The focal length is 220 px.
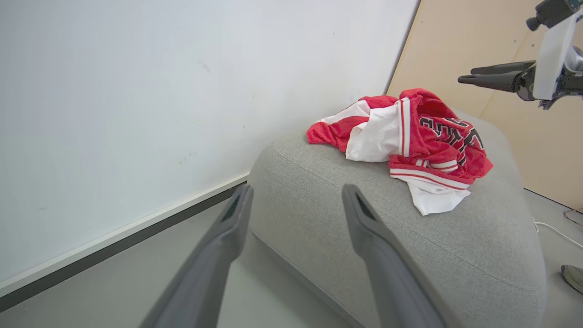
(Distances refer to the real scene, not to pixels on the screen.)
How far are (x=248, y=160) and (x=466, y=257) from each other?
0.66 meters

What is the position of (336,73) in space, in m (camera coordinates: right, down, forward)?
(0.200, -0.443, 0.969)

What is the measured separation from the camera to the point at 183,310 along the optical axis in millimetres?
54

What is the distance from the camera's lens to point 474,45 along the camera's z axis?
44.08 inches

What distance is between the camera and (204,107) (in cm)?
56.2

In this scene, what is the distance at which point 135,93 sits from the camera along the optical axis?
42.8 cm

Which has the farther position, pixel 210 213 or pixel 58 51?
pixel 210 213

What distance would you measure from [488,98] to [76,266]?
1.82m

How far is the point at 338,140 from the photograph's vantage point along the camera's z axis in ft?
1.49

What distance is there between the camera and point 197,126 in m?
0.57

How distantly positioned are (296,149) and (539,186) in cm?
159.1

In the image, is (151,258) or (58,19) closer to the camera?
(58,19)

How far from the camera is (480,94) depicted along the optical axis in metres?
1.18

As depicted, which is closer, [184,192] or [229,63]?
[229,63]

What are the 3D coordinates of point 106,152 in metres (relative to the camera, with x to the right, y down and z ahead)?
(-0.372, -0.044, 0.437)

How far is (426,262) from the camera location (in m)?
0.32

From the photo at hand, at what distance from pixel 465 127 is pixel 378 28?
966 mm
